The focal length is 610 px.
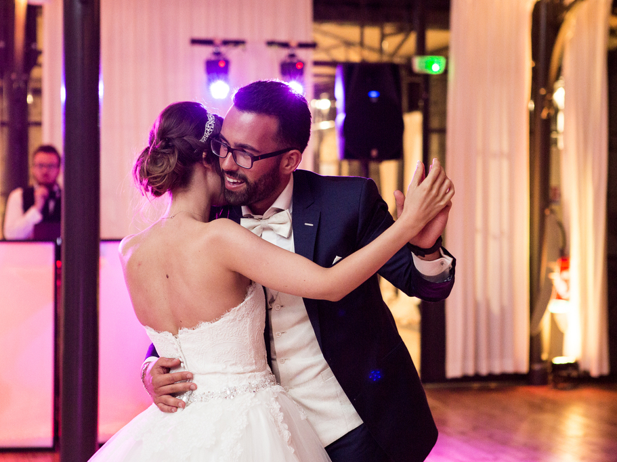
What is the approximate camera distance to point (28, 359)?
3.44 meters

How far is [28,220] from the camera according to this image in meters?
4.68

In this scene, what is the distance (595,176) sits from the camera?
208 inches

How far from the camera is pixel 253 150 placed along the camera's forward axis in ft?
5.51

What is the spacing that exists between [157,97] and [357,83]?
5.44 ft

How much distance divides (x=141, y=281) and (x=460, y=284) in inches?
155

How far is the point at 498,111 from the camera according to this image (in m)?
5.21

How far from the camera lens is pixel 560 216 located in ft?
17.6

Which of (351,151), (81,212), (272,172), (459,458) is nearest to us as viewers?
(272,172)

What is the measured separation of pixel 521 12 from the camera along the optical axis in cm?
521

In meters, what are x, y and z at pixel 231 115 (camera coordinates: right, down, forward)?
(-0.22, -0.32, 1.70)

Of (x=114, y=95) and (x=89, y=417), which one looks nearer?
(x=89, y=417)

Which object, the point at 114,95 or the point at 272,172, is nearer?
the point at 272,172

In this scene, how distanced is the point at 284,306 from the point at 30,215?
3.64m

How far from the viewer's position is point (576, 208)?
5318mm

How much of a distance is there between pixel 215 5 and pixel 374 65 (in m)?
1.47

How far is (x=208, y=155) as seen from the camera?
1.62m

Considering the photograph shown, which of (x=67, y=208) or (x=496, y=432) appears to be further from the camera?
(x=496, y=432)

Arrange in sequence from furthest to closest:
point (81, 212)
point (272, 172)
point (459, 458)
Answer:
1. point (459, 458)
2. point (81, 212)
3. point (272, 172)

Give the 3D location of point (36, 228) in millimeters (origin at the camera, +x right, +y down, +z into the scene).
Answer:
(-2093, -16, 4672)

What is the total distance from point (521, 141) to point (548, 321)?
5.21ft

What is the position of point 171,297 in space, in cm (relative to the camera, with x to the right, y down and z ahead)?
(-34, 17, 153)

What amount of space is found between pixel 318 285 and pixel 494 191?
4163 millimetres
